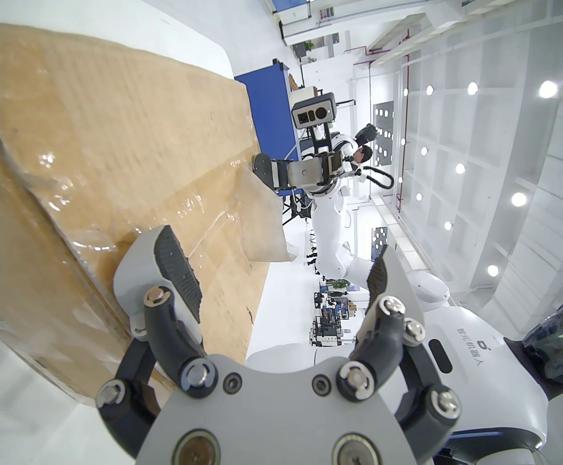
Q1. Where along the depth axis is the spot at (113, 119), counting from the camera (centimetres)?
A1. 9.1 centimetres

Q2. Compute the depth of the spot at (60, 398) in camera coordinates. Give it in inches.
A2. 6.7 inches

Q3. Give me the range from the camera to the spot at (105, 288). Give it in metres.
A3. 0.080 metres

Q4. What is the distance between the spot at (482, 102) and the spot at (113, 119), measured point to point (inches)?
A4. 237.7 inches

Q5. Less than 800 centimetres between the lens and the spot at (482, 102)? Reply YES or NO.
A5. YES

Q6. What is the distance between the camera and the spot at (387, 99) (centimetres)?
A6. 616.2 centimetres

